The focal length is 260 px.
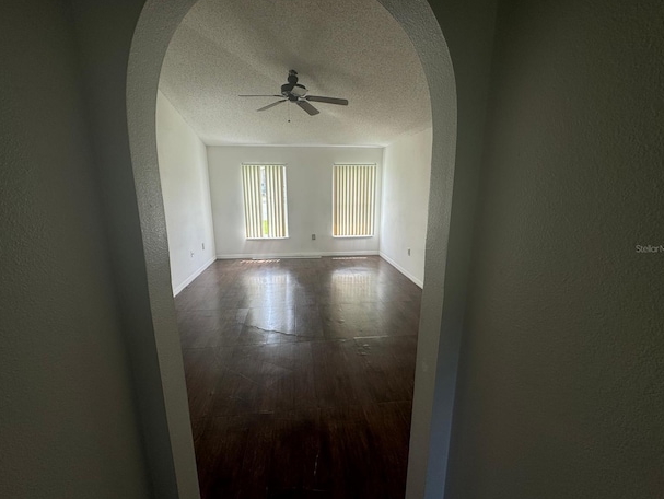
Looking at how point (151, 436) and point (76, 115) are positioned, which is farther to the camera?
point (151, 436)

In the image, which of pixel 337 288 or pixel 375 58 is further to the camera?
pixel 337 288

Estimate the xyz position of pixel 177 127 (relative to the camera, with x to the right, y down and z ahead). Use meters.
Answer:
(-2.40, -1.89, 3.94)

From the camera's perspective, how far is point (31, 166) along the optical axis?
1.65ft

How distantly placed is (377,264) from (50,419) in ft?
17.4

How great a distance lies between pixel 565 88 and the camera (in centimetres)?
53

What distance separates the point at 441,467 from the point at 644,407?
2.68ft

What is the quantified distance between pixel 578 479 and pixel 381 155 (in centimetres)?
592

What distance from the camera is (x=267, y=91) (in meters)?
3.14

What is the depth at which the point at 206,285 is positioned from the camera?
4.31m

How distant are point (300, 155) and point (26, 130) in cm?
546

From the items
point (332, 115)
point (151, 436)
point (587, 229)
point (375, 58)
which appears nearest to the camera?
point (587, 229)

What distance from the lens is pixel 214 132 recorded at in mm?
4615

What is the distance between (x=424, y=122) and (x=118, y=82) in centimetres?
386

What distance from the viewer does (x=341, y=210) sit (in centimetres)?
607

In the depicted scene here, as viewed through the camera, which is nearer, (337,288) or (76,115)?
(76,115)

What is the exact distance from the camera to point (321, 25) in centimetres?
197

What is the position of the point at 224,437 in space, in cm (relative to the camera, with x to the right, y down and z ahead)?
(-68, 119, 162)

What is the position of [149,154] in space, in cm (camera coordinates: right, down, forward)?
(-55, -28, 76)

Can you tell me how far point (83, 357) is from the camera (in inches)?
24.4

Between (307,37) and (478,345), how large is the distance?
2516 millimetres

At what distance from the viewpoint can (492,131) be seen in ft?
2.40

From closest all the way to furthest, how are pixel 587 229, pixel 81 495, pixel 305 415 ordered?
pixel 587 229
pixel 81 495
pixel 305 415
